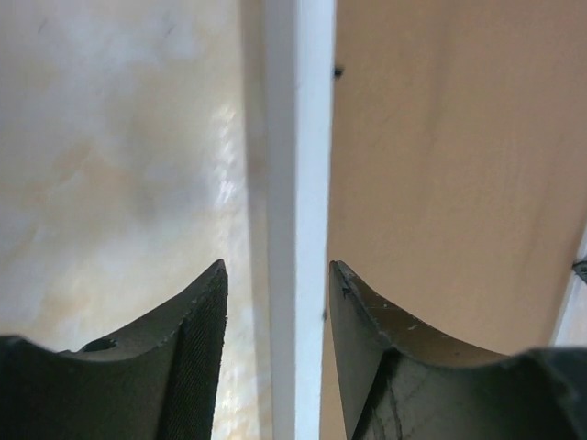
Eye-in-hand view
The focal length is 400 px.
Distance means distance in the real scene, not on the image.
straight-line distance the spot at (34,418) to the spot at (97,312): 5.7 in
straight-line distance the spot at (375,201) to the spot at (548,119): 6.2 in
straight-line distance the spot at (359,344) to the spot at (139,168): 4.3 in
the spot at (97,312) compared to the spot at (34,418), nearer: The spot at (34,418)
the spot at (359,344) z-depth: 3.9 in
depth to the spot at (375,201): 8.4 in
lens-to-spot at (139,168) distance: 6.1 in
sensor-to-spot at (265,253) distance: 8.0 in
